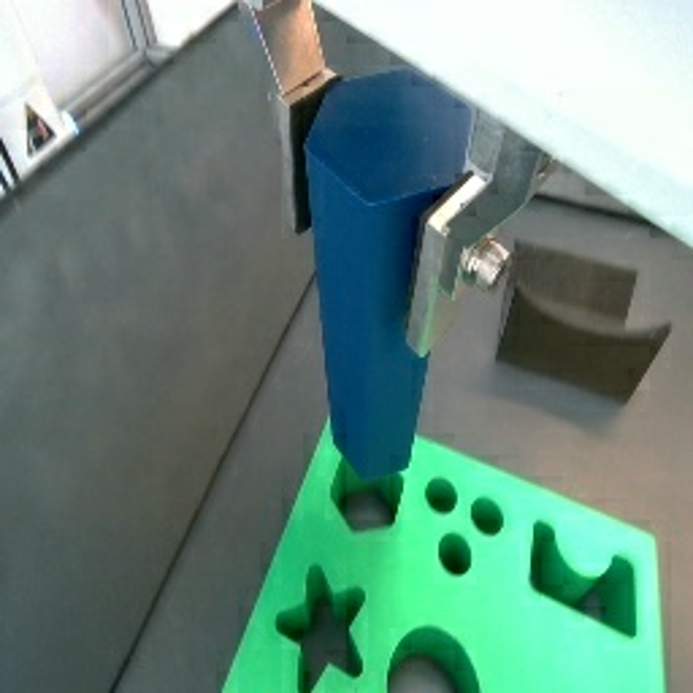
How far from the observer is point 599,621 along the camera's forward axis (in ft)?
0.964

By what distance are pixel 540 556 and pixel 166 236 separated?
352mm

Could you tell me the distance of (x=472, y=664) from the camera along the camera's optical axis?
24.4cm

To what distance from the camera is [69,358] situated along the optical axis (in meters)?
0.299

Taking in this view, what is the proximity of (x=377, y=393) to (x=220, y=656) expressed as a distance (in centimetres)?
21.0

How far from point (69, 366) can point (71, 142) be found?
157mm

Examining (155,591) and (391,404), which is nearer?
(391,404)

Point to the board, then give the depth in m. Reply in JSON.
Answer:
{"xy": [583, 645], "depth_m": 0.246}

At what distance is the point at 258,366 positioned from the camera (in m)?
0.409

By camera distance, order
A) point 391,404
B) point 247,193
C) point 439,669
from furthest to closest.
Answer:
point 247,193 → point 439,669 → point 391,404

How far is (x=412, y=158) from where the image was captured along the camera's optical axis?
5.06 inches

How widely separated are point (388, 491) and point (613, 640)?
0.156 m

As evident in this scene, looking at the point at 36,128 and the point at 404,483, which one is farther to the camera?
the point at 36,128

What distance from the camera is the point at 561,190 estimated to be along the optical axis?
0.535 meters

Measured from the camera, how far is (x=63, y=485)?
0.284 m

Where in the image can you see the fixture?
(577,315)

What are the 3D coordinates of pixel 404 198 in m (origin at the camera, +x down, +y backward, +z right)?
(-0.033, -0.122, 0.019)

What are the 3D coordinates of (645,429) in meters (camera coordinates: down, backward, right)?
(0.053, -0.374, 0.274)

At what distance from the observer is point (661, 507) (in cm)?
33.8
